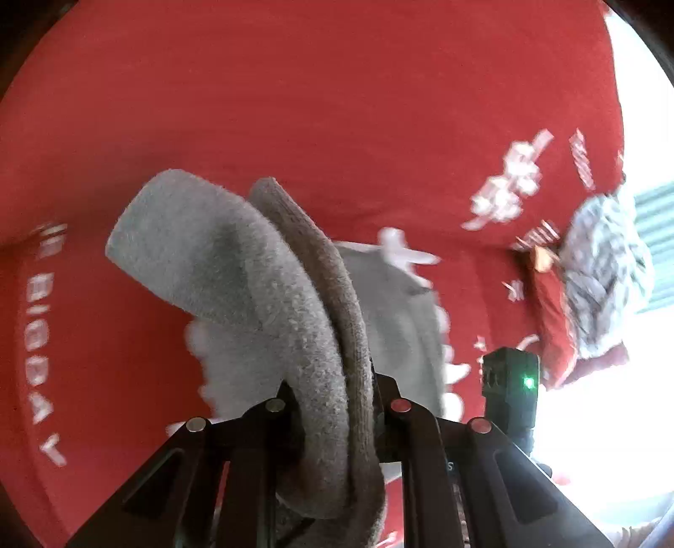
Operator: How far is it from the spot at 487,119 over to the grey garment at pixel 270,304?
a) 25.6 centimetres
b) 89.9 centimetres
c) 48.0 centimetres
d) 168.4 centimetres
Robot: a)
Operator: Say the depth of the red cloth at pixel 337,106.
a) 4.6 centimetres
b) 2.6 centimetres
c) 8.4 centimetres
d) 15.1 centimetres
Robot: d)
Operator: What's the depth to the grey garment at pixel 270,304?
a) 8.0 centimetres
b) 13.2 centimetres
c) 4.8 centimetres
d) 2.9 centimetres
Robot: a)
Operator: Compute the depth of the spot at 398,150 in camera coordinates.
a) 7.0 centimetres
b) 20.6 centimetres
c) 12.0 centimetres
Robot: b)
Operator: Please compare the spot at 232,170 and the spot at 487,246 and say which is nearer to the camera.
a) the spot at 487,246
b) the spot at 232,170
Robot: b)
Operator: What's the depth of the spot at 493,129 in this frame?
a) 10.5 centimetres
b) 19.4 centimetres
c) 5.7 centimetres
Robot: b)
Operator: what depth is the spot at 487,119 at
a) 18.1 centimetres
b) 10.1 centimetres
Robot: a)
